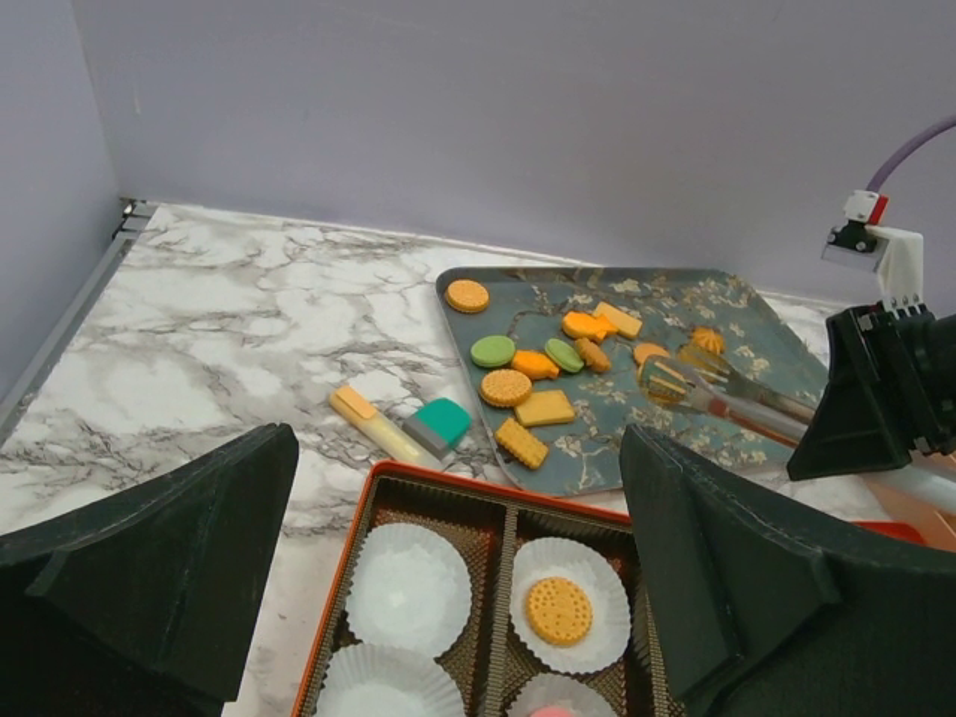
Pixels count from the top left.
Q: What is the position of the orange round cookie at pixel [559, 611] expressed in the camera frame? Axes: x right, y down, z forward. Answer in inches.
A: (2.1, 6.8, 16.2)
